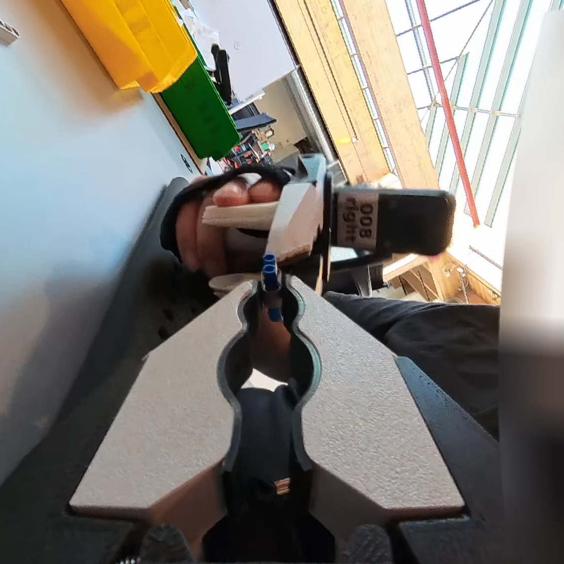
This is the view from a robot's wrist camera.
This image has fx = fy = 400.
Need to know if the point at (53, 469) is further from the camera than the point at (196, 264). True or false? Answer: false
Need to know if the point at (172, 36) is further from the camera than the point at (45, 303). True or false? Answer: true
Need to know if the point at (237, 309) is further from the camera than the point at (75, 551). True or false? Answer: true
What distance is the point at (75, 73) from the camera at (cm)? Tell me briefly. Answer: It's about 39.8 cm away.
What's the 3D distance the point at (53, 469) to the point at (75, 551) (cm)? Tell me briefly. Answer: 1.7 cm or so.
distance from the point at (172, 36) to the point at (75, 73) (cm)? Tell me briefly. Answer: ~14.7 cm
Calculate the distance from the point at (196, 264) to the point at (237, 309). [cm] Tell me briefly. Answer: 15.7 cm or so.
